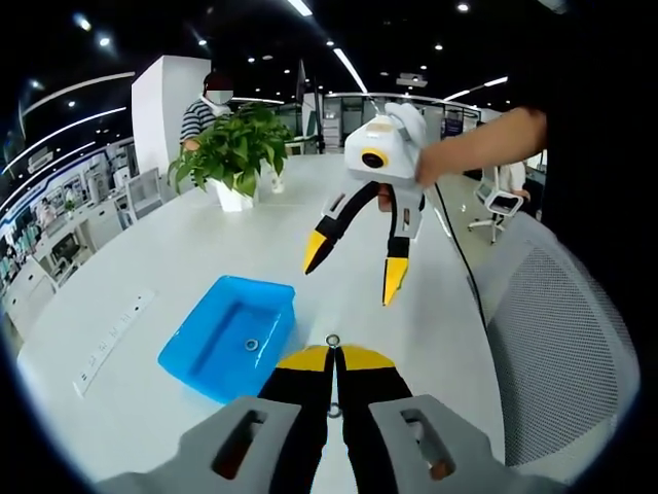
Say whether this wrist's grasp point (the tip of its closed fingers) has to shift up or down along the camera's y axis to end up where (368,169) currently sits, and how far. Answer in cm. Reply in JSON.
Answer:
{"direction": "up", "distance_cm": 14.0}

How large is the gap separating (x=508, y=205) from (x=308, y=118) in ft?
6.704

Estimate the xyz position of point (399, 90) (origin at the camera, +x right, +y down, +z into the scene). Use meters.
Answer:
(1.782, -4.254, 4.556)

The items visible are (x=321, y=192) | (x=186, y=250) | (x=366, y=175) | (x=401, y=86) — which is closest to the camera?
(x=366, y=175)

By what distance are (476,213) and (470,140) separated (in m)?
2.860

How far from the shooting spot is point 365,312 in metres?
0.297

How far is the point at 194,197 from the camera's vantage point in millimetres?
867

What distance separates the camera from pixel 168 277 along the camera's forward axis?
0.361m

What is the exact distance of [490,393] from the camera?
16.0 cm

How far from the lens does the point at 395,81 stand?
14.206 ft

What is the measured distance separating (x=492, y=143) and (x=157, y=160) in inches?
136.14

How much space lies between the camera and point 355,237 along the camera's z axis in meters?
0.482

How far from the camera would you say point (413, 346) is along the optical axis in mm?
241

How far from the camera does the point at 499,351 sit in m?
0.220

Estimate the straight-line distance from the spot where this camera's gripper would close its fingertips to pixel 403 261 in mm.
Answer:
123

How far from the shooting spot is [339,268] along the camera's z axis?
38.7 cm

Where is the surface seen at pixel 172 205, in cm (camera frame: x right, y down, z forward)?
(-75.3, -19.6, 79.7)

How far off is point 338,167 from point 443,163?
990 millimetres

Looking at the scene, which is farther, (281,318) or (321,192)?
(321,192)

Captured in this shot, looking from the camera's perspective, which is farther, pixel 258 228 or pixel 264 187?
pixel 264 187

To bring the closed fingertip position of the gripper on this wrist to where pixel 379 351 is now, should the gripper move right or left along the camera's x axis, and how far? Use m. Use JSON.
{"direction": "right", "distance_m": 0.053}

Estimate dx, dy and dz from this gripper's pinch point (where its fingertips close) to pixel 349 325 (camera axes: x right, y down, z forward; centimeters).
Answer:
(1.7, 4.6, 16.2)

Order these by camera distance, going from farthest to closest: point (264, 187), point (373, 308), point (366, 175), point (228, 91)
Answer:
1. point (228, 91)
2. point (264, 187)
3. point (373, 308)
4. point (366, 175)

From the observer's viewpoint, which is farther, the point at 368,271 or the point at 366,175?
the point at 368,271

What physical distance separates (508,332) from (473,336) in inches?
2.30

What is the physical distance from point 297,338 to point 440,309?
210 millimetres

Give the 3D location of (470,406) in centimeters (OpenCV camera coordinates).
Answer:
(15.2, 17.6, 15.6)
